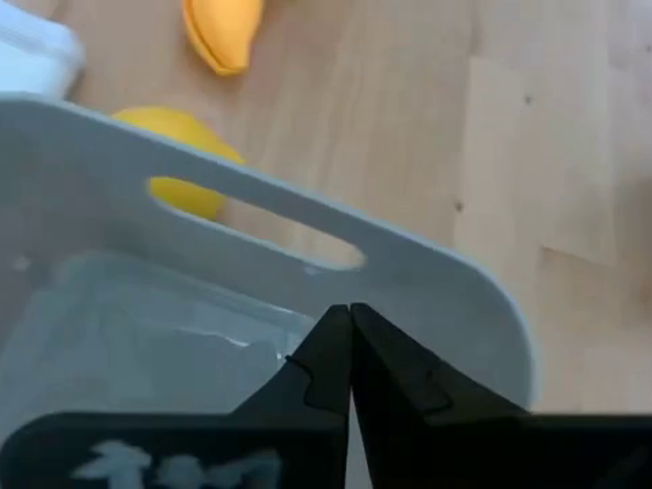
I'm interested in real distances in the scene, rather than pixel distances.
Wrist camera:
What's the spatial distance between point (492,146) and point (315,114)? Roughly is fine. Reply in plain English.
Estimated: 4 inches.

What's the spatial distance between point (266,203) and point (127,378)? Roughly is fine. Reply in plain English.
Estimated: 3 inches.

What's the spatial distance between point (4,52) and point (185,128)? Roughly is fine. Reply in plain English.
Estimated: 3 inches.

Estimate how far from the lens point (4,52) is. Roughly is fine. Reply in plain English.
Around 6 inches.

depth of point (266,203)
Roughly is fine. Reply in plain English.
It's about 5 inches away.

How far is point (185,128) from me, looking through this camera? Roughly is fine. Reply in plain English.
Depth: 6 inches.

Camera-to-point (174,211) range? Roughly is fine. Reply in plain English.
Close to 5 inches.

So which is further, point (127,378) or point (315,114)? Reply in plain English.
I'd go with point (315,114).

